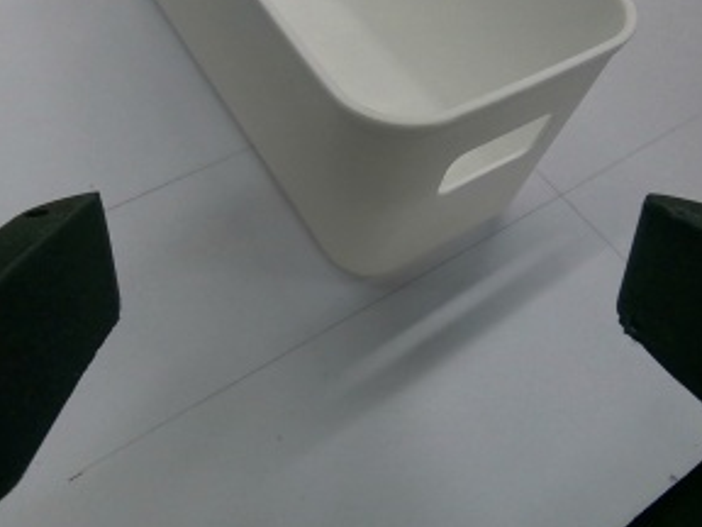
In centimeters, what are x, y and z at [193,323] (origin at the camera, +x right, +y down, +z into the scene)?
(-5.9, 2.2, 19.8)

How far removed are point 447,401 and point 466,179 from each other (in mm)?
79

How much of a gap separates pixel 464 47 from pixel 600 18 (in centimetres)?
6.8

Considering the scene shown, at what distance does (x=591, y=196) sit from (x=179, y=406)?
0.192 metres

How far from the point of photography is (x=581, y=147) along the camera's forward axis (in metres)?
0.251

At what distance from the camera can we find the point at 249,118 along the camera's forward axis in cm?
21.7

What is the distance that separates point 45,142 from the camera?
0.766 ft

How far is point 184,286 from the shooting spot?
0.205 meters

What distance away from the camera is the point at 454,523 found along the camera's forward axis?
0.560 feet

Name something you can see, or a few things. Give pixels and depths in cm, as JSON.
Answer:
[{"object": "white bin", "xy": [403, 101], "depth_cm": 25.5}]

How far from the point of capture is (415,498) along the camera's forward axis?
0.174 meters

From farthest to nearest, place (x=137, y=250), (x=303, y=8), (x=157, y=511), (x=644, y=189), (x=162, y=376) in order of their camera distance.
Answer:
1. (x=303, y=8)
2. (x=644, y=189)
3. (x=137, y=250)
4. (x=162, y=376)
5. (x=157, y=511)

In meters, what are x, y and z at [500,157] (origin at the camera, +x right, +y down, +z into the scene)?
(0.054, -0.039, 0.194)

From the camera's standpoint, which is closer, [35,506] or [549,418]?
[35,506]

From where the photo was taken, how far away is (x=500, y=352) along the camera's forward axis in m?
0.200

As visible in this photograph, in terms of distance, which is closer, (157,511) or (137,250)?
(157,511)

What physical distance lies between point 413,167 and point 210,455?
0.115m

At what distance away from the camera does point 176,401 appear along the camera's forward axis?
0.602 feet
